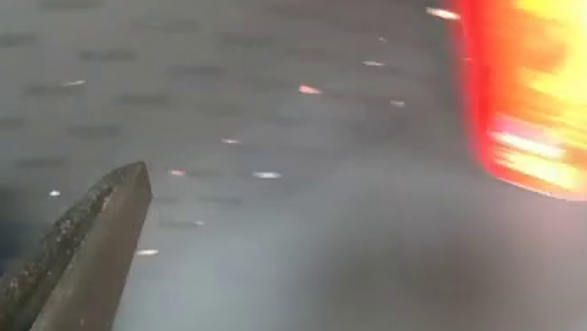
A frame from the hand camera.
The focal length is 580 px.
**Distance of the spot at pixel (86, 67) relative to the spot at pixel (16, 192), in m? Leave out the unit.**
0.067

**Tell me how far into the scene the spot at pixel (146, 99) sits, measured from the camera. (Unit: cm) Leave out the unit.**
26.1

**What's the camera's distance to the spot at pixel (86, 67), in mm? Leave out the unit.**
240

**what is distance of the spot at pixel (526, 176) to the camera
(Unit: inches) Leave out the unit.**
10.0

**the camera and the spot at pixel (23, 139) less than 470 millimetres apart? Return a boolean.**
true

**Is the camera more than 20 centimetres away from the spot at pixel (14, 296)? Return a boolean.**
false

